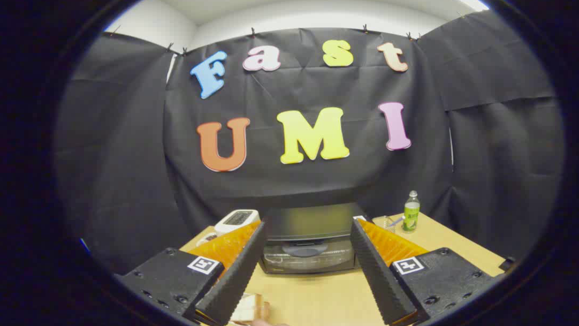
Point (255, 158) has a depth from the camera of 0.88 metres.
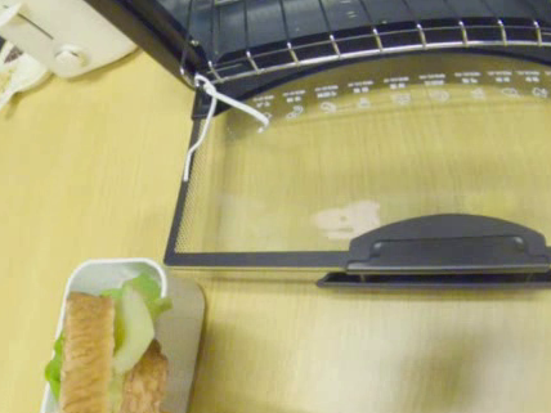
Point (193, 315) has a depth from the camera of 0.21 metres.
